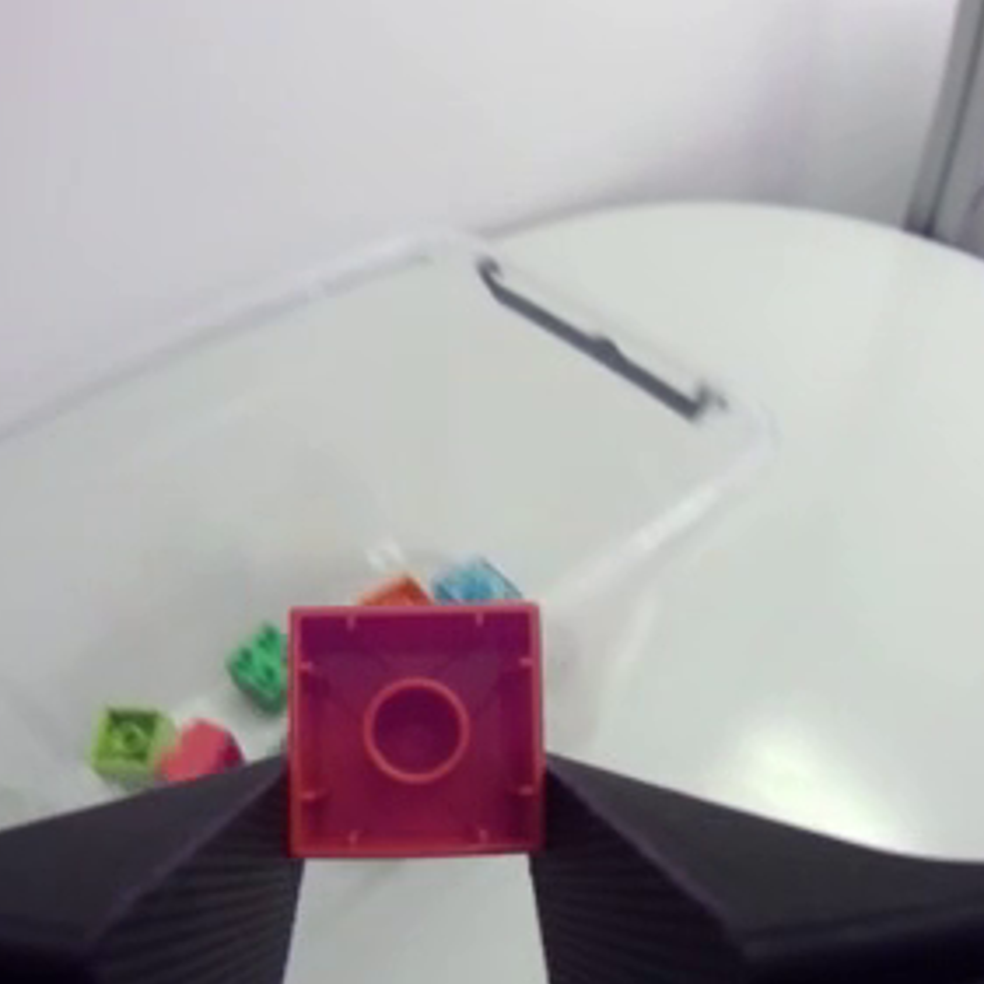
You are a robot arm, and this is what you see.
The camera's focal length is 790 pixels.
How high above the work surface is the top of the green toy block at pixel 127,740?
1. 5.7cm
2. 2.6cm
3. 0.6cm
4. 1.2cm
2. 2.6cm
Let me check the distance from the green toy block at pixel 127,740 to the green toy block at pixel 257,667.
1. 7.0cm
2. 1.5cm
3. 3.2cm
1. 7.0cm
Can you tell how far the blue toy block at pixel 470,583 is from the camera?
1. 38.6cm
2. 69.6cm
1. 38.6cm
